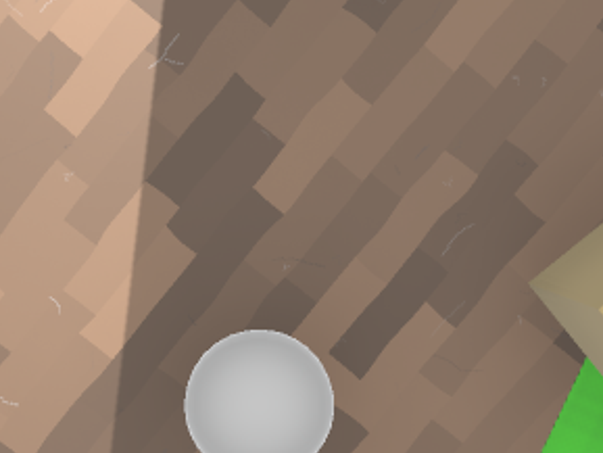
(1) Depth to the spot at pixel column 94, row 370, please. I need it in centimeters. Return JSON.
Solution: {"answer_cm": 30.7}
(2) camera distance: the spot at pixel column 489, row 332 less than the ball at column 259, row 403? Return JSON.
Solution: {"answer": false}
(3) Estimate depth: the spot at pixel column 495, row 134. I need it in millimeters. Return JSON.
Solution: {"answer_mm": 311}
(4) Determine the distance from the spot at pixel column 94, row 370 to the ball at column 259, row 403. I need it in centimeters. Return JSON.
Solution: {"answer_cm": 6.1}
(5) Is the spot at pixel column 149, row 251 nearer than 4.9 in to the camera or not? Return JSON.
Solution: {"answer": false}
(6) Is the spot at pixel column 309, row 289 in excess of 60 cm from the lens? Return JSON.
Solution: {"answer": false}
